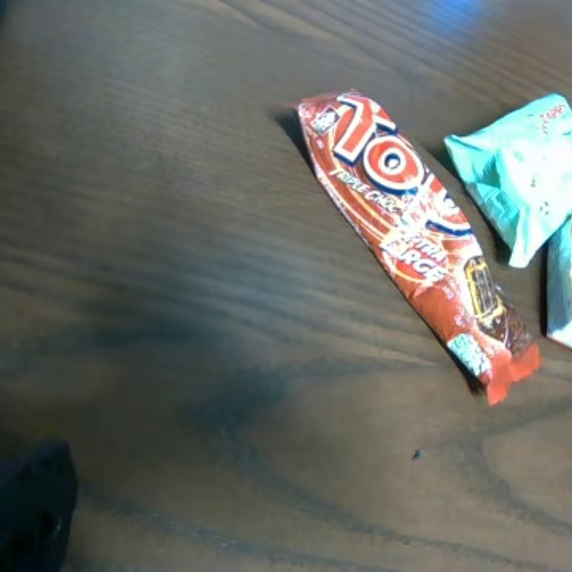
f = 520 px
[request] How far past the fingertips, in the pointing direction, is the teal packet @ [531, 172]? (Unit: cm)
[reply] The teal packet @ [531, 172] is 20.8 cm ahead.
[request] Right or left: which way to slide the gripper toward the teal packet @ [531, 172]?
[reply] Hmm, right.
